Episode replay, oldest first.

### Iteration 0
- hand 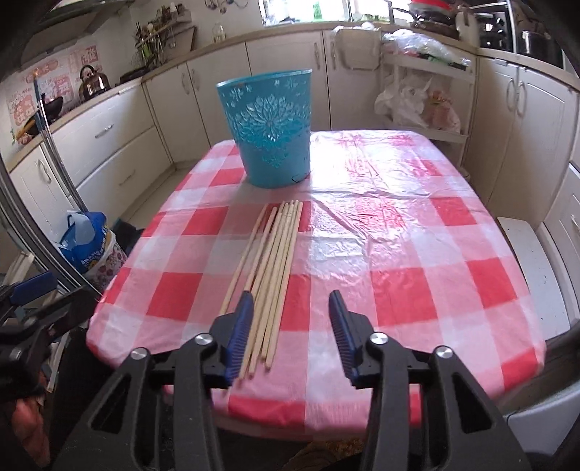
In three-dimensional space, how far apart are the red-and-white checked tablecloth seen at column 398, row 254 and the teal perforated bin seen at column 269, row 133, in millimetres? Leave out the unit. 206
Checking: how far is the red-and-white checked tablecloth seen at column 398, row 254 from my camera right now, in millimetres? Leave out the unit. 210
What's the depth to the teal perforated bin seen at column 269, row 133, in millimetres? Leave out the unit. 254

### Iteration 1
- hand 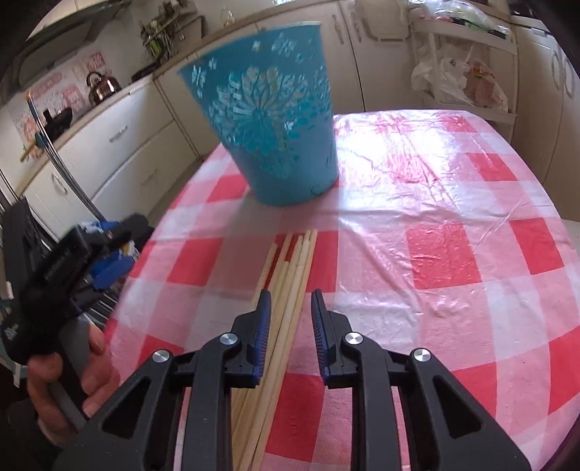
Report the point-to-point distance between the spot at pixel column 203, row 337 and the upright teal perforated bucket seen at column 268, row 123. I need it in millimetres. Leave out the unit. 172
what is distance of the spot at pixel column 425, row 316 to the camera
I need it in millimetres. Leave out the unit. 119
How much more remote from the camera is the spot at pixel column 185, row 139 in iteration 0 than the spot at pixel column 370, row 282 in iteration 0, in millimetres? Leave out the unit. 1054
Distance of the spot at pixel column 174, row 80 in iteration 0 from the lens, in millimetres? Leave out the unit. 925
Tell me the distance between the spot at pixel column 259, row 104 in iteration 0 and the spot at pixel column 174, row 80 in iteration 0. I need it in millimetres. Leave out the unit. 1253
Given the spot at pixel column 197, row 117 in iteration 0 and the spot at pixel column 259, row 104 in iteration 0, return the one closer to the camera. spot at pixel column 259, row 104 in iteration 0
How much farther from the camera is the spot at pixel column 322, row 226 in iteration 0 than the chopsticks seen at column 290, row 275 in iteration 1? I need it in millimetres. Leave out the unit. 84
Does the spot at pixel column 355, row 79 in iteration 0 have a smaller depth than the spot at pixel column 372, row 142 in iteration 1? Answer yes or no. no
